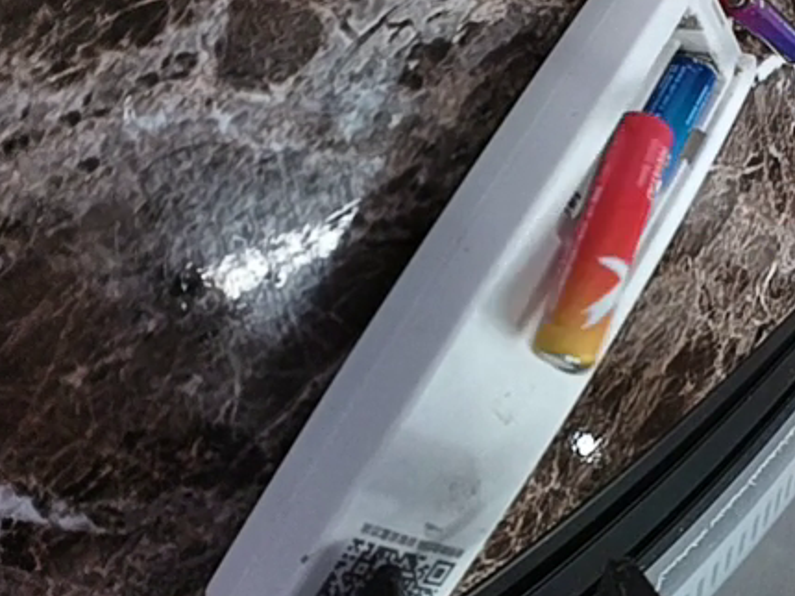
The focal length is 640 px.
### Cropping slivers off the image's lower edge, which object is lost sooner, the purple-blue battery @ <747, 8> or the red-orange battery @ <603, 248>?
the red-orange battery

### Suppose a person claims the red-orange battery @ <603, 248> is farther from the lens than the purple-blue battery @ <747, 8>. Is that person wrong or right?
wrong

